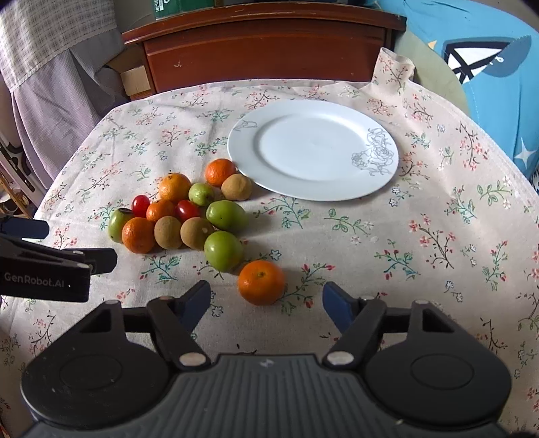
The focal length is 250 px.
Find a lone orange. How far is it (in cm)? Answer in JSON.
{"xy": [261, 282], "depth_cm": 16.5}
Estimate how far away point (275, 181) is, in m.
0.243
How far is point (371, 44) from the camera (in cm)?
32.0
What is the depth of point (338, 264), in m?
0.192
